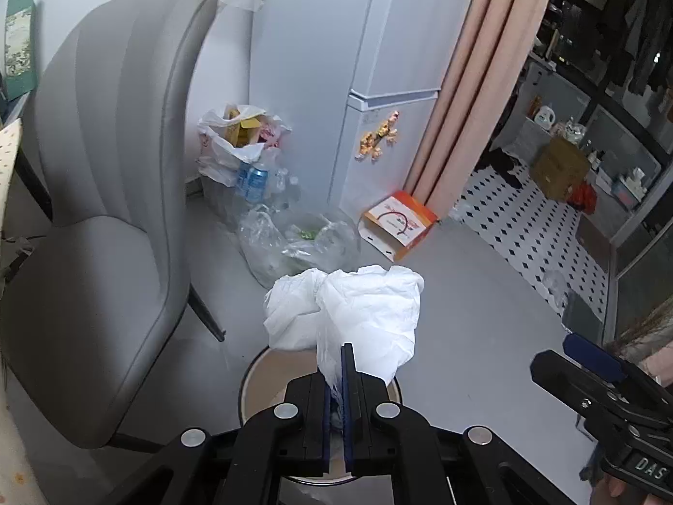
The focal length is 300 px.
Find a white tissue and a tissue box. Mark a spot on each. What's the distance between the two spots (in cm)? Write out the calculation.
White tissue: pixel (369, 307), depth ~ 13.7 cm
Tissue box: pixel (398, 222), depth ~ 110.7 cm
Gap in the image plane ~ 32.8 cm
Depth gap = 110.7 - 13.7 = 97.0 cm
Straight-line distance = sqrt(gap in the image plane**2 + depth gap**2) = sqrt(32.8**2 + 97.0**2) = 102.4 cm
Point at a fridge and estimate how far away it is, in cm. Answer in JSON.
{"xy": [350, 47], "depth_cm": 57.2}
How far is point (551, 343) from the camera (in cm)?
104.3
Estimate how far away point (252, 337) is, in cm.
87.1
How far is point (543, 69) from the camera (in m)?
1.320
